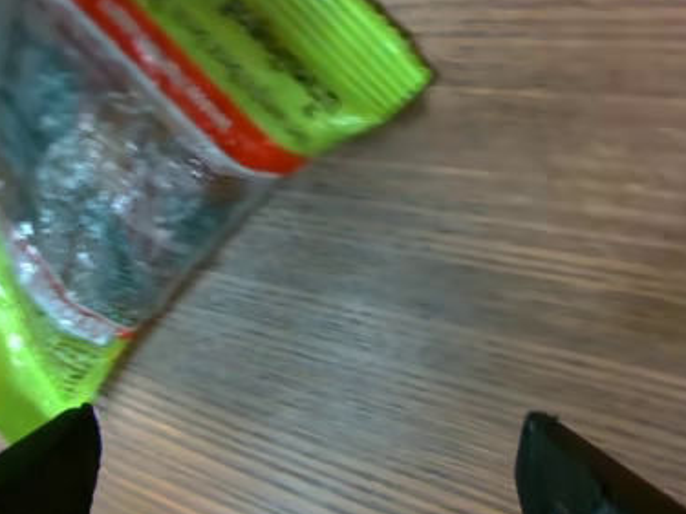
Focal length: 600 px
<question>How do I reposition the tool tip sideways and up or down so it's aimed at the green packet?</question>
<answer>0.037 m left and 0.054 m up, then it's aligned.</answer>
<question>Is the green packet still farther away than 0.076 m along the line the tool tip is pointing? Answer yes or no.</question>
<answer>No</answer>
